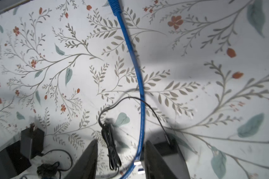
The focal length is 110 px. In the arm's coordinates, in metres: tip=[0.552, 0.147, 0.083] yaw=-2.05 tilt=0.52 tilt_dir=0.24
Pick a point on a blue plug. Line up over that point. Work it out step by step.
Blue plug: at (114, 4)
Going straight down, the gripper lands at: (135, 117)
Gap right in the picture ≈ -0.028 m
Gap up in the picture ≈ 0.148 m
Picture right, in the arm's axes = (cos(yaw), sin(yaw)) = (cos(-2.05), sin(-2.05)) = (-0.461, -0.887)
Picture up, in the arm's axes = (-sin(yaw), cos(yaw)) = (0.887, -0.461)
Move = gap right × picture right + gap up × picture up = -0.028 × (-0.461, -0.887) + 0.148 × (0.887, -0.461) = (0.144, -0.043) m
Goal = tip + move = (0.552, 0.147) + (0.144, -0.043) = (0.696, 0.104) m
Length of the move = √(0.144² + (-0.043)²) = 0.150 m
Already lined up (within 0.02 m)? 0.150 ≥ 0.02, so no
